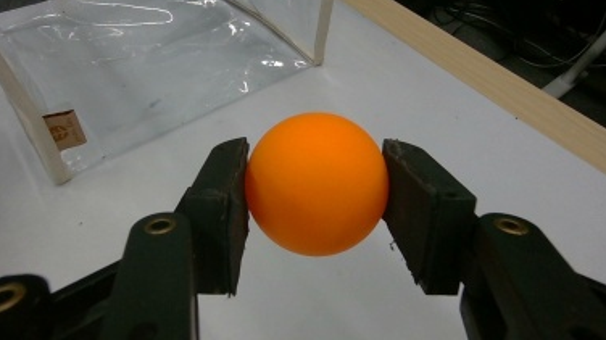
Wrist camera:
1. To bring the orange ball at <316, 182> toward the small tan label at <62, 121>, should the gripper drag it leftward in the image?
yes
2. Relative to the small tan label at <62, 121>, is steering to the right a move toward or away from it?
away from
